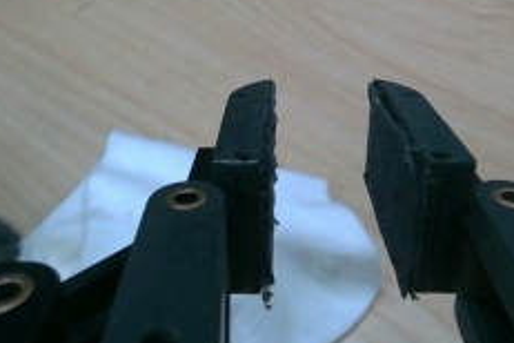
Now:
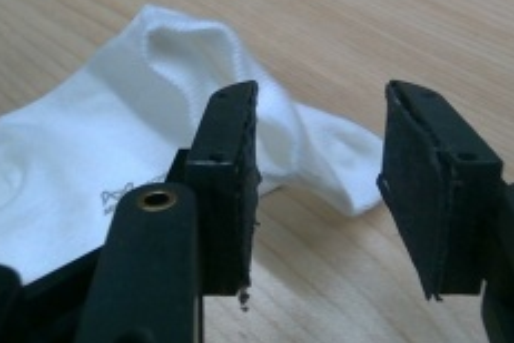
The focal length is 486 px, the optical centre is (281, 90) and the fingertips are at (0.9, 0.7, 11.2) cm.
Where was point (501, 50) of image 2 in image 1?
[486, 125]
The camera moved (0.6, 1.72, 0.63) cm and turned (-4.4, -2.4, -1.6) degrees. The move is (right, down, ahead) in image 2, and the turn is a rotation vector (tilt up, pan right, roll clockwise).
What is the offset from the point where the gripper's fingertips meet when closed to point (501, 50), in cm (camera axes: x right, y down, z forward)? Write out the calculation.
Same point in image 1: (486, 125)
Lens distortion: small
With the camera's turn undone = (486, 125) rotated by (4.4, 2.4, 1.6) degrees = (509, 94)
Shift in y = 94 − 50 = 44 px
Pixels from centre = 94 − 90 = 4 px
Depth = (focal length × move down − pixels from centre × move ahead) / shift = (486 × 1.72 − 4 × 0.63) / 44 = (835.92 − 2.52) / 44 = 833.4 / 44 = 18.9 cm
Right of the camera = (x − centre x) × depth / focal length = (501 − 281) × 18.9 / 486 = 8.6 cm
Down from the camera = (y − centre y) × depth / focal length = (50 − 90) × 18.9 / 486 = -1.6 cm
Offset = (right, down, depth) − fingertips = (8.6, -1.6, 18.9) − (0.9, 0.7, 11.2) = (7.7, -2.3, 7.7) cm
Between the fingers? no
